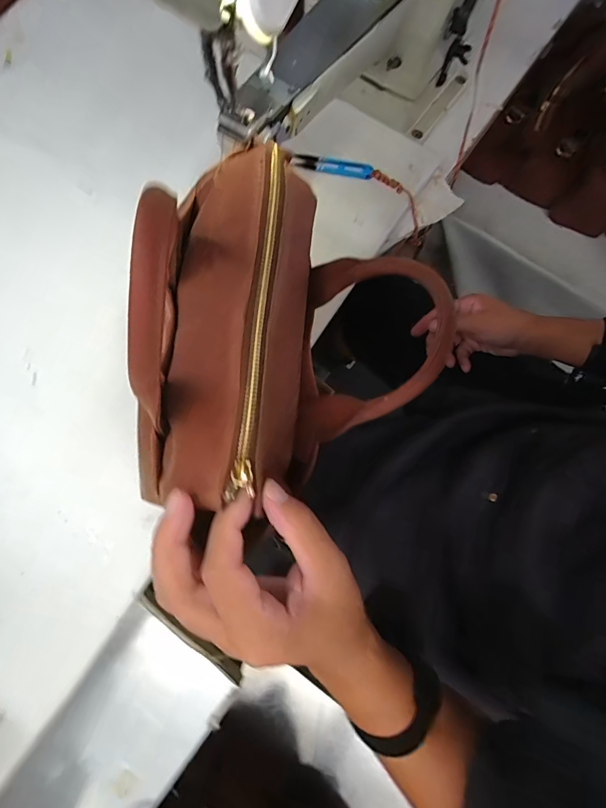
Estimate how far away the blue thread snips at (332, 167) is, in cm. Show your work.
Endpoints: (291, 159), (374, 173)
Actual span ≈ 10.3 cm
Span in the image = sqrt((374 - 291)^2 + (173 - 159)^2) = 84 px
Focal length ≈ 400 px
Distance = focal length * actual span / span in the image = 400 * 10.3 / 84 = 49.0 cm
